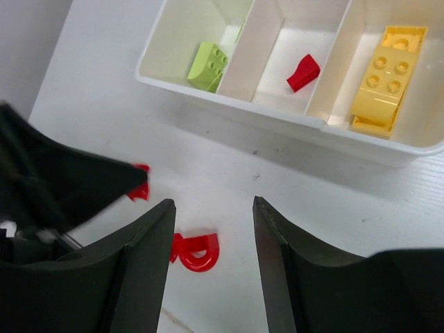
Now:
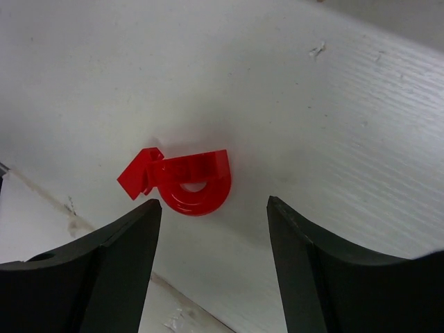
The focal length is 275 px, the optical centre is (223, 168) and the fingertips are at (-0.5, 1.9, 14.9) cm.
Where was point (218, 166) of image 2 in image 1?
[212, 242]
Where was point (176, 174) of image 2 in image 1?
[189, 247]
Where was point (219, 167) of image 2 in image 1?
[212, 243]
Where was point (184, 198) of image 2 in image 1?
[192, 261]
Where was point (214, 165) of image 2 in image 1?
[208, 241]
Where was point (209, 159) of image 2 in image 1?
[205, 238]
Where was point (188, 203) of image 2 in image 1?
[194, 264]
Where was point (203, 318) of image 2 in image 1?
out of view
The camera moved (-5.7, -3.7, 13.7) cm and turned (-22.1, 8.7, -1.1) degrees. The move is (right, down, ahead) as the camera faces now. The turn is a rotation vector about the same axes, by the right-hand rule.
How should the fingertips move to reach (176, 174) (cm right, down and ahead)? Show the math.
Match in image 1: (189, 247)
Lens distortion: small
With the camera's turn undone = (189, 247) rotated by (22.1, -8.7, 1.1) degrees = (146, 138)
Disparity in y = 138 - 174 = -36 px
Pixels from centre = 138 - 168 = -30 px
Depth = (focal length * move down - pixels from centre * move ahead) / disparity = (275 * (-3.7) - (-30) * 13.7) / (-36) = (-1017.5 - (-411)) / (-36) = -606.5 / (-36) = 16.8 cm
Right of the camera = (x - centre x) * depth / focal length = (176 - 223) * 16.8 / 275 = -2.9 cm
Down from the camera = (y - centre y) * depth / focal length = (174 - 168) * 16.8 / 275 = 0.4 cm
Offset = (right, down, depth) - fingertips = (-2.9, 0.4, 16.8) - (-0.5, 1.9, 14.9) = (-2.4, -1.5, 1.9) cm
Between the fingers? no
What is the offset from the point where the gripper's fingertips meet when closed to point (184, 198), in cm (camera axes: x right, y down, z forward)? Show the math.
Match in image 1: (192, 261)
Lens distortion: small
With the camera's turn undone = (192, 261) rotated by (22.1, -8.7, 1.1) degrees = (150, 151)
Disparity in y = 151 - 198 = -47 px
Pixels from centre = 151 - 168 = -17 px
Depth = (focal length * move down - pixels from centre * move ahead) / disparity = (275 * (-3.7) - (-17) * 13.7) / (-47) = (-1017.5 - (-232.9)) / (-47) = -784.6 / (-47) = 16.7 cm
Right of the camera = (x - centre x) * depth / focal length = (184 - 223) * 16.7 / 275 = -2.4 cm
Down from the camera = (y - centre y) * depth / focal length = (198 - 168) * 16.7 / 275 = 1.8 cm
Offset = (right, down, depth) - fingertips = (-2.4, 1.8, 16.7) - (-0.5, 1.9, 14.9) = (-1.9, -0.1, 1.8) cm
Between the fingers? maybe
